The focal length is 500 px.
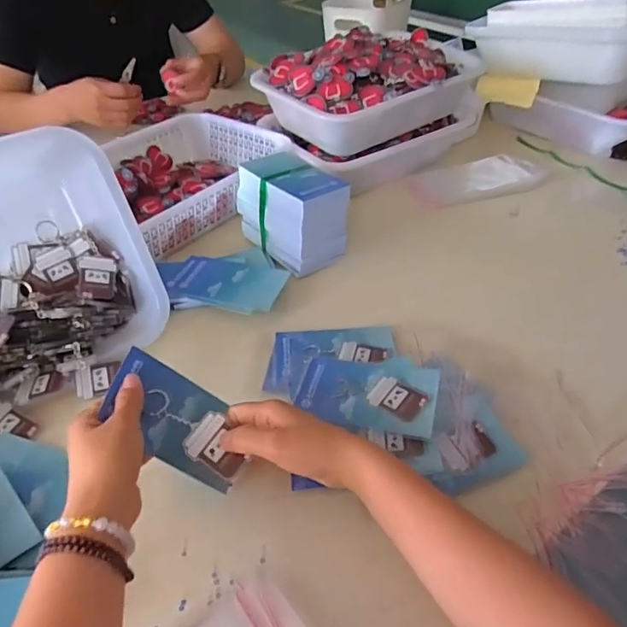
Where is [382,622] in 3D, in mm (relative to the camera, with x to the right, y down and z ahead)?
(49, 222, 360)

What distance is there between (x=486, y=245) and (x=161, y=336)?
1.527 feet

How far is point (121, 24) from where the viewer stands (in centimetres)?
120.1

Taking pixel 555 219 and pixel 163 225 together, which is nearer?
pixel 163 225

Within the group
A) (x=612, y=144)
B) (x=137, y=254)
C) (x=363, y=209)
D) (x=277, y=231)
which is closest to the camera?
(x=137, y=254)

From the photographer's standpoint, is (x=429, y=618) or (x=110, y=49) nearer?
(x=429, y=618)

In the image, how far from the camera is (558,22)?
0.893 m

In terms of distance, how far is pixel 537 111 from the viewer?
3.085 ft

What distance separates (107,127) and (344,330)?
75.0 cm

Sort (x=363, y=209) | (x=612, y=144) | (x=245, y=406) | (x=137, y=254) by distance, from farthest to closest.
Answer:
1. (x=612, y=144)
2. (x=363, y=209)
3. (x=137, y=254)
4. (x=245, y=406)

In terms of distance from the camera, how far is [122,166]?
82.1 cm

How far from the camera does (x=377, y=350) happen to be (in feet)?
1.818

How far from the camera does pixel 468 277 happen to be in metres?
0.678

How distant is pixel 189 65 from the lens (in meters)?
1.031

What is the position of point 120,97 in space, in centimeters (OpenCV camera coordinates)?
(-36.9, -41.4, 95.9)

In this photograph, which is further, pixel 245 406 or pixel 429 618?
pixel 245 406

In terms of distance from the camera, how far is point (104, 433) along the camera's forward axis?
13.93 inches

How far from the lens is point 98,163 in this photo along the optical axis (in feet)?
1.726

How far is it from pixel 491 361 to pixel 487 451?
130 millimetres

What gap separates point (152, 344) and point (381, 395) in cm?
27.6

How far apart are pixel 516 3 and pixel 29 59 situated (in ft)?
3.523

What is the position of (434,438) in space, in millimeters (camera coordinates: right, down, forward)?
(109, 113, 452)

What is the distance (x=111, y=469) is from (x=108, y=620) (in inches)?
3.45
